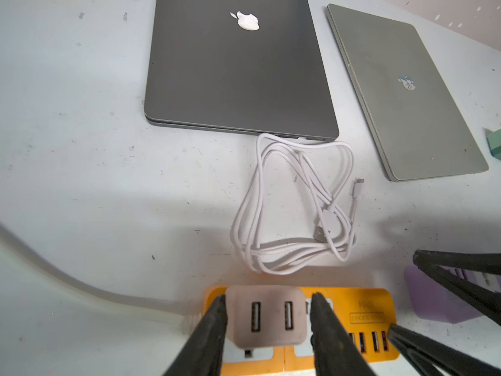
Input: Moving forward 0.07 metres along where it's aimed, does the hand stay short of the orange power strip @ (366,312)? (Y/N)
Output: N
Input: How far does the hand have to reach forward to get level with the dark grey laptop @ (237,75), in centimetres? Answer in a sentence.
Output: The dark grey laptop @ (237,75) lies ahead of the gripper tips, along the gripper axis, by 20.0 centimetres.
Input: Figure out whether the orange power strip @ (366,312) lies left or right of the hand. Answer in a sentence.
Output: In the photo, the orange power strip @ (366,312) is found to the right of the gripper.
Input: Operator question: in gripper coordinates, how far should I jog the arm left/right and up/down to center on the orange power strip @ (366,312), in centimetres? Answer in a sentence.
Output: To line the gripper up with the orange power strip @ (366,312) in its own frame, it should move 8.0 centimetres to the right and 7.5 centimetres down.
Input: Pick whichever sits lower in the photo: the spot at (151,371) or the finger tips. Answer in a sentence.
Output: In the photo, the spot at (151,371) appears lower than the finger tips.
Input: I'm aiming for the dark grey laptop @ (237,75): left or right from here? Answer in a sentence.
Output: To reach the dark grey laptop @ (237,75), the hand has to go left.
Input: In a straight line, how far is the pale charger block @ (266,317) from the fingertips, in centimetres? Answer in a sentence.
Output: The straight-line distance between the gripper tips and the pale charger block @ (266,317) is 0.7 centimetres.
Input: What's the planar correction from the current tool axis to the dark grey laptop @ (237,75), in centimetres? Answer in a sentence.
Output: The in-plane displacement from the gripper axis to the dark grey laptop @ (237,75) amounts to 3.2 centimetres to the left and 8.3 centimetres up.
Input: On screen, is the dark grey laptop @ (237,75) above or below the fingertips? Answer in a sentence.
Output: The dark grey laptop @ (237,75) appears above the fingertips in the photo.
